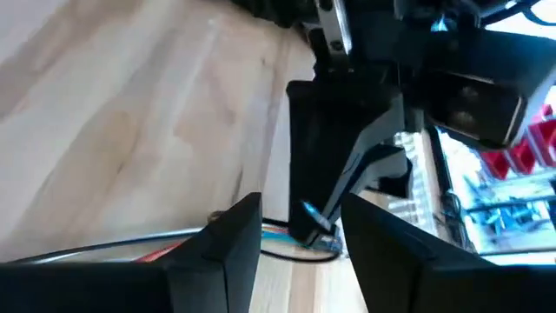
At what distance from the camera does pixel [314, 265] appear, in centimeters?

25.0 cm

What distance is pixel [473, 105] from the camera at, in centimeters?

14.5 cm

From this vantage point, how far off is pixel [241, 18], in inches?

11.6 in

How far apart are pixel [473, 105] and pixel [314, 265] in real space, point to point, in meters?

0.175 m

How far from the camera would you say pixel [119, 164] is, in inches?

6.4 in

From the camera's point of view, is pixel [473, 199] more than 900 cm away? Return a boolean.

false

